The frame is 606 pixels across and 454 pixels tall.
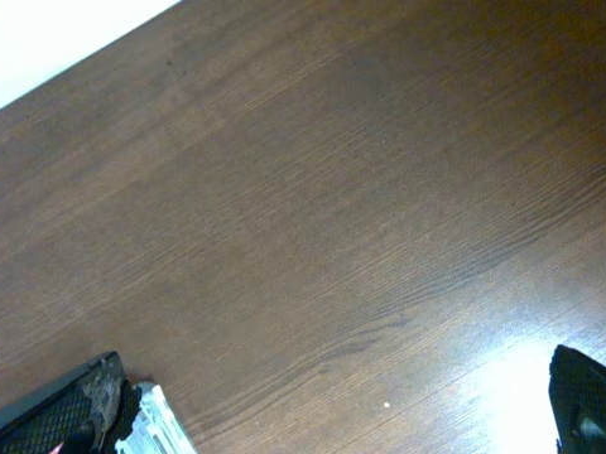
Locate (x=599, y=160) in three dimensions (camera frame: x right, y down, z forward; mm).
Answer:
(308, -69, 409)

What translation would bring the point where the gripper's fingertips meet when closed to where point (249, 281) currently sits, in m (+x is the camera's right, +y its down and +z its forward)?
(-0.059, 0.022, 0.331)

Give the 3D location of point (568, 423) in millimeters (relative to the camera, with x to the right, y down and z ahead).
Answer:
(56, 41, 83)

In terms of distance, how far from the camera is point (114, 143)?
449mm

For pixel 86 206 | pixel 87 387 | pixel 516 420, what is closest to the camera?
pixel 87 387

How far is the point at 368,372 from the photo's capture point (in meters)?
0.410

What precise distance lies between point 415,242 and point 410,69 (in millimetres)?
185

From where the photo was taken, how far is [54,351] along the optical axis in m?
0.435

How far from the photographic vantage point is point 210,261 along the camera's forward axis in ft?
1.413

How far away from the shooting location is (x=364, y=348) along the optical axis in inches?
16.22

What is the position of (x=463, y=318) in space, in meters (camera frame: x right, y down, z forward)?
(0.163, 0.093, 0.407)

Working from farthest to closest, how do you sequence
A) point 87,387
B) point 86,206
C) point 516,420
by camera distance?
point 86,206 → point 516,420 → point 87,387

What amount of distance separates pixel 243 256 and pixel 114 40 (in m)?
0.280

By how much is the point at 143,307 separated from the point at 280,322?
5.68 inches

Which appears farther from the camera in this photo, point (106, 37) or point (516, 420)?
point (106, 37)

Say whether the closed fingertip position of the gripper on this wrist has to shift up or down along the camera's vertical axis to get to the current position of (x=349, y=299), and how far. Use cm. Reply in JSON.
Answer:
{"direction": "down", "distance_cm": 3.9}

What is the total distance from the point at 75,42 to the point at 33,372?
34.7cm

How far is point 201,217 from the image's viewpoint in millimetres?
435

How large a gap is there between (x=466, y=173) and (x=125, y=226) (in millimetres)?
362

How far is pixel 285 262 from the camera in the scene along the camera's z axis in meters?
0.425

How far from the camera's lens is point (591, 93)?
415 millimetres

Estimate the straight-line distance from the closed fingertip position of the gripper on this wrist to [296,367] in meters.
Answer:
0.338

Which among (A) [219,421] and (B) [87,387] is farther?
(A) [219,421]

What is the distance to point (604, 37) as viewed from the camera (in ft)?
1.373

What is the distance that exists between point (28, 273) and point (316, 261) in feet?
1.001

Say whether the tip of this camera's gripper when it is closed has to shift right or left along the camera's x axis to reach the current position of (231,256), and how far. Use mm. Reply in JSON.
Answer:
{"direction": "left", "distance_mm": 78}

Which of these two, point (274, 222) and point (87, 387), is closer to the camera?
point (87, 387)
